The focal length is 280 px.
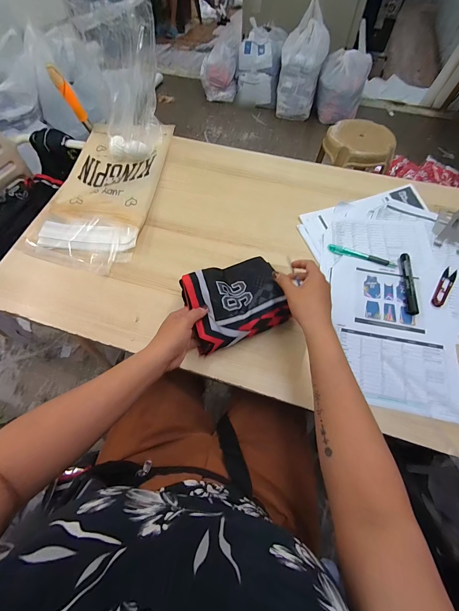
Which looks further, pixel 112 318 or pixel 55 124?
pixel 55 124

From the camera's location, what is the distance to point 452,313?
19.89 inches

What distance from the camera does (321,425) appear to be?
0.345 meters

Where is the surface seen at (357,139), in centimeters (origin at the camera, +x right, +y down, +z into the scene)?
(62.0, -80.4, 133.7)

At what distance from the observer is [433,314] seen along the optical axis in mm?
503

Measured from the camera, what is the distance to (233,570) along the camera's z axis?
7.88 inches

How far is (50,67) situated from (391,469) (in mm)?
983

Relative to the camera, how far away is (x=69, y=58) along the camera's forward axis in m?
1.638

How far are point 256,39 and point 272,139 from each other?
2.555ft

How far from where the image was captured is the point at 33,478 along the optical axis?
29.7cm

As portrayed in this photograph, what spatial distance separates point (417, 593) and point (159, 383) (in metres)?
0.436

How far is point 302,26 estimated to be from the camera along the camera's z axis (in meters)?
1.960

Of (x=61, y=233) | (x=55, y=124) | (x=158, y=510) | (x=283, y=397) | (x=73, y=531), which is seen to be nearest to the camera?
(x=73, y=531)

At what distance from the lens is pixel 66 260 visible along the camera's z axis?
0.583 meters

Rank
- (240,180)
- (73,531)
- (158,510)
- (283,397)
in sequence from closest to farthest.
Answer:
(73,531) → (158,510) → (283,397) → (240,180)

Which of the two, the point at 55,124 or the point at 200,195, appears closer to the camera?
the point at 200,195

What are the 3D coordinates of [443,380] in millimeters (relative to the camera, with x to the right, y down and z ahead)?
(347, 122, 448)

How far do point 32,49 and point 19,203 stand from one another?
1461 mm

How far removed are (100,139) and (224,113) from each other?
1.961m

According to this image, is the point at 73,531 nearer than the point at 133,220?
Yes

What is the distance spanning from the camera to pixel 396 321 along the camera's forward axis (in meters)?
0.501

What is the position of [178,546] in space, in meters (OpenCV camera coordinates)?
(-0.039, 0.183, 0.209)

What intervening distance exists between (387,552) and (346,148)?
1.445 m
